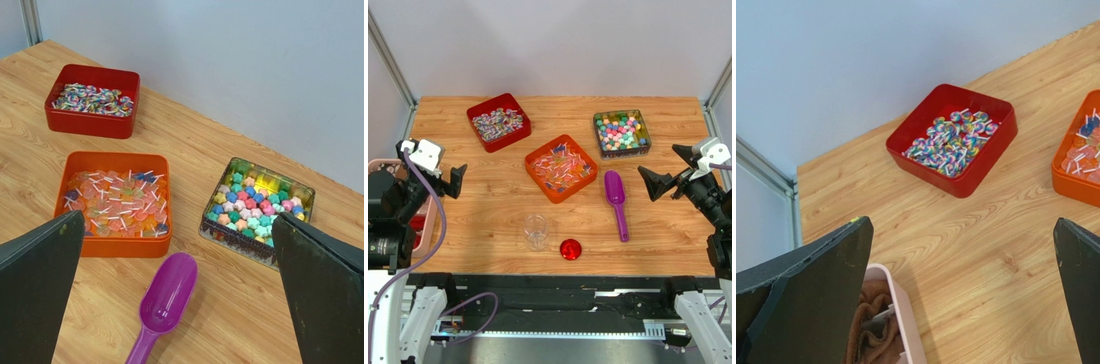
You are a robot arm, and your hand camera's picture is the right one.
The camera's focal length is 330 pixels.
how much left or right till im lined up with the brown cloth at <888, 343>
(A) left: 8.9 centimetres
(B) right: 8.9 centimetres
(A)
